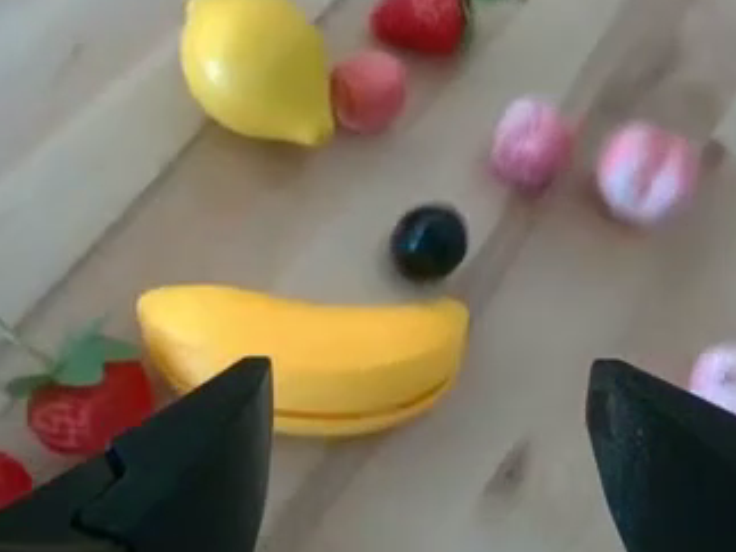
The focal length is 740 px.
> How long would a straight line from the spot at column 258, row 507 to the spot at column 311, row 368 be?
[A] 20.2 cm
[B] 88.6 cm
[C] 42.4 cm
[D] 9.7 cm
[D]
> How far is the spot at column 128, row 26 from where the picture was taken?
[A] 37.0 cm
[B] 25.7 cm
[B]
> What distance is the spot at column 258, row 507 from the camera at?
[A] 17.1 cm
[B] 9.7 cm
[B]
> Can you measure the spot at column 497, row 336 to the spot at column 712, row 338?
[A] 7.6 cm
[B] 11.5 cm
[A]
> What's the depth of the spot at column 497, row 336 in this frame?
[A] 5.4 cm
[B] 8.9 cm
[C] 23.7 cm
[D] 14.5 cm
[C]
